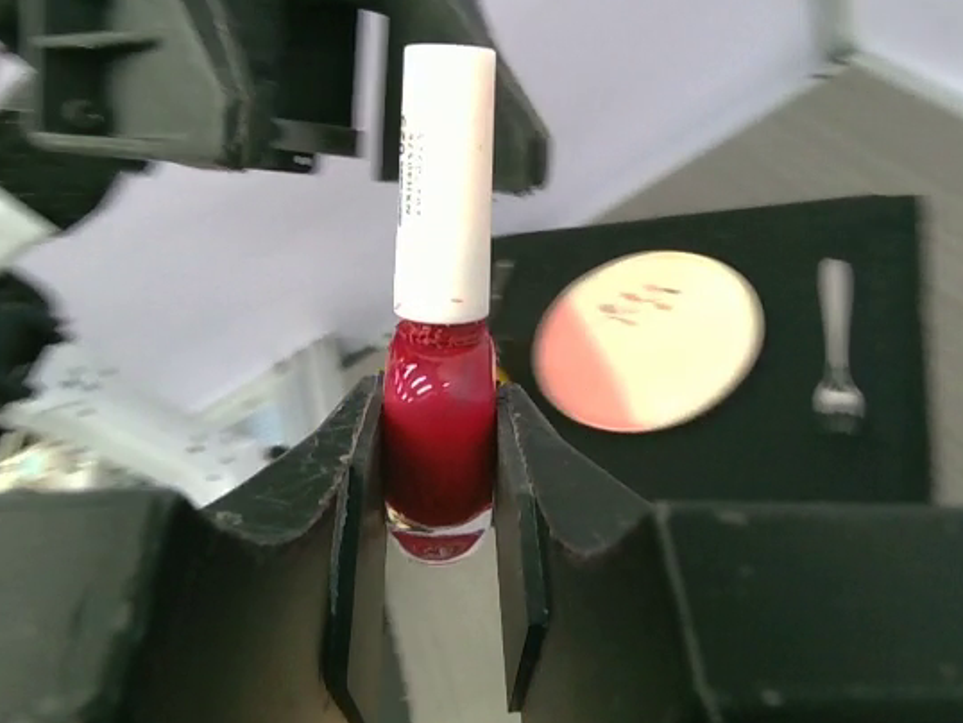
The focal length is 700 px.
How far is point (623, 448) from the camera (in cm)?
60.9
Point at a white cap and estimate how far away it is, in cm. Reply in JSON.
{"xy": [443, 274], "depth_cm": 11.3}
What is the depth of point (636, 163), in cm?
88.9
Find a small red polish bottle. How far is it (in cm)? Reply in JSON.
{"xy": [439, 421], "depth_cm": 11.5}
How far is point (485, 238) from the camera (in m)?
0.115
